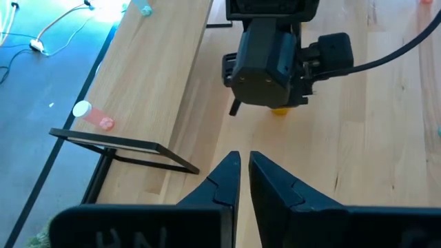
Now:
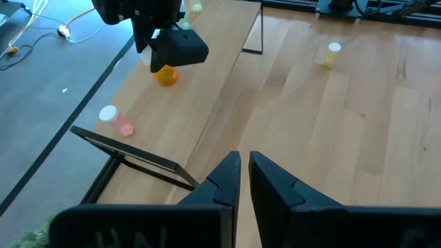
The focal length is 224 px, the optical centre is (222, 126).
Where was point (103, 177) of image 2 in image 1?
[97, 176]
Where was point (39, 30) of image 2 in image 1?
[11, 49]
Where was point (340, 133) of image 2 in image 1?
[320, 89]
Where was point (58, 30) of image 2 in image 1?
[31, 45]
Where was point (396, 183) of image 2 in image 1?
[379, 126]
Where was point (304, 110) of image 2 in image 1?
hidden
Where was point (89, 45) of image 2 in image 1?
[65, 54]
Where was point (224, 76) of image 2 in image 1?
[193, 52]
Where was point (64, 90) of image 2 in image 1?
[51, 105]
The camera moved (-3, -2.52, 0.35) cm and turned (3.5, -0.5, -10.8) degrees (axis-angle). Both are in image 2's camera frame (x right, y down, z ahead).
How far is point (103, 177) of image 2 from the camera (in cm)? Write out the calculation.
Same point in image 1: (97, 176)
Lens distortion: small
Corrected for the turn = (97, 176) rotated by (-3.5, 0.5, 10.8) degrees = (90, 166)
Parallax in x = 90 - 103 = -13 px
Pixels from centre = 90 - 222 = -132 px
Depth = (focal length × move right - pixels from centre × move ahead) / parallax = (224 × (-3) - (-132) × 0.35) / (-13) = (-672 - (-46.2)) / (-13) = -625.8 / (-13) = 48.1 cm
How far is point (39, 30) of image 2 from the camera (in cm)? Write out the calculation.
Same point in image 1: (11, 49)
Lens distortion: small
Corrected for the turn = (11, 49) rotated by (-3.5, 0.5, 10.8) degrees = (36, 28)
Parallax in x = 36 - 39 = -3 px, too small to triangulate
Depth by eye ≈ 222.5 cm
